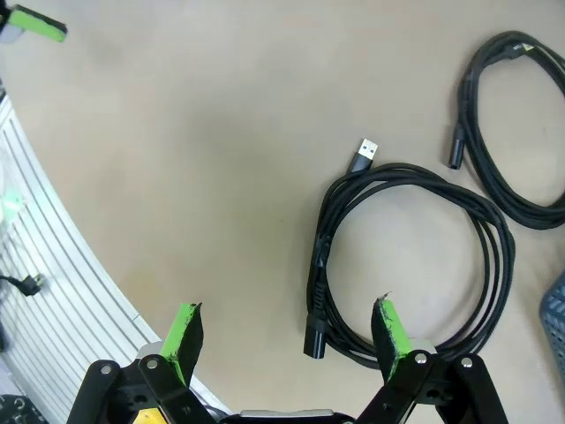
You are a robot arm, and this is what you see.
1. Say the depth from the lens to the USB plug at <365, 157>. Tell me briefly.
22.7 cm, roughly.
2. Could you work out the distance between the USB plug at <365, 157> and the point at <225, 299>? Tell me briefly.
They're about 15.7 cm apart.
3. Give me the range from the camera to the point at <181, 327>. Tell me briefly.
It's about 11.5 cm away.
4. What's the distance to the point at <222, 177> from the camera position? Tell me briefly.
Its depth is about 24.8 cm.
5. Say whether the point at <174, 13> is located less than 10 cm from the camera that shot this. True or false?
False.
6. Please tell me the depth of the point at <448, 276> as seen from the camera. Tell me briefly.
The point at <448, 276> sits about 23.1 cm away.
